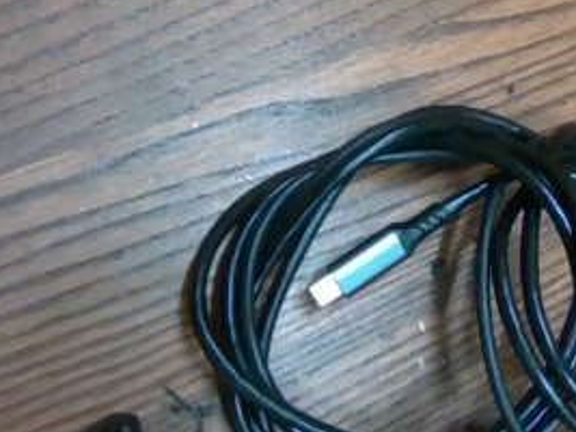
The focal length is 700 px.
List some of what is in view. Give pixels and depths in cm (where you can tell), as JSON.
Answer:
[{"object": "cables", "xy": [486, 314]}, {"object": "silver-tipped plug", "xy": [367, 266], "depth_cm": 19.1}]

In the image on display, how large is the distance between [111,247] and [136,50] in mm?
56

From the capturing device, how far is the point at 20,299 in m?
0.20

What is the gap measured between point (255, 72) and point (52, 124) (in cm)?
5.6

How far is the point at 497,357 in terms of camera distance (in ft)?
0.58

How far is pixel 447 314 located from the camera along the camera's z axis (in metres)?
0.21

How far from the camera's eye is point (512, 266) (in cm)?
19.5

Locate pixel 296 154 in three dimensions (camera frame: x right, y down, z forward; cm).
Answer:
(0.3, -1.8, 21.2)

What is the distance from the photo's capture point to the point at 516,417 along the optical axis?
174 millimetres

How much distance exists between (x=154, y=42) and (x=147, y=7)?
0.01 metres

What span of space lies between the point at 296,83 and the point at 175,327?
78mm

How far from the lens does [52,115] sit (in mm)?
205

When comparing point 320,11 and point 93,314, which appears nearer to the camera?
point 93,314

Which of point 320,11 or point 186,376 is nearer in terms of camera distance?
point 186,376

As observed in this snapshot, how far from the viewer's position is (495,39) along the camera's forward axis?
22.8 centimetres

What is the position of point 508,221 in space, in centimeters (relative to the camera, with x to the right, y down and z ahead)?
(6.0, 0.2, 18.5)

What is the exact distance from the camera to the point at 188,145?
208 mm

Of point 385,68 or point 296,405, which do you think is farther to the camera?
point 385,68
